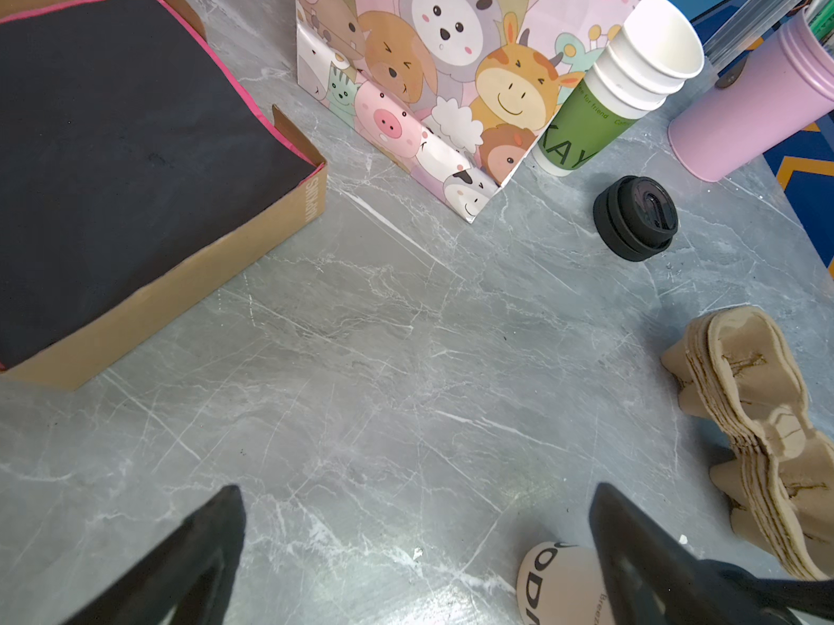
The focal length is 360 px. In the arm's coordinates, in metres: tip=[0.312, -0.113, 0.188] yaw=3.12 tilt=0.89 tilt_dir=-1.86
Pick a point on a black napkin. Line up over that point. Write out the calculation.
Black napkin: at (89, 183)
Spot straight below the gripper: (344, 473)
Offset right in the picture ~ -0.171 m
Offset up in the picture ~ 0.157 m
Picture right, in the arm's axes = (cos(yaw), sin(yaw)) = (cos(3.12), sin(3.12)) = (-1.000, 0.022)
Picture up, in the arm's axes = (-sin(yaw), cos(yaw)) = (-0.022, -1.000)
Move = offset right * picture right + offset up * picture up = -0.171 * (-1.000, 0.022) + 0.157 * (-0.022, -1.000) = (0.168, -0.161) m
Target = tip + move = (0.312, -0.113) + (0.168, -0.161) = (0.480, -0.274) m
Distance to move = sqrt(0.168**2 + (-0.161)**2) = 0.233 m
Lined up before the move (within 0.02 m)? 0.233 >= 0.02, so no
